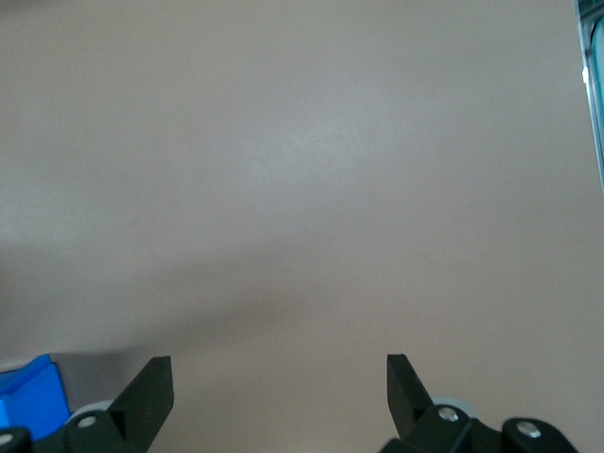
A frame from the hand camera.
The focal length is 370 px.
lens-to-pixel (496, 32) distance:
63.2 cm
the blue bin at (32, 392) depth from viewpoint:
55.7 cm
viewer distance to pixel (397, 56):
62.5 cm
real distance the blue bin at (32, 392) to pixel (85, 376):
9.0 cm
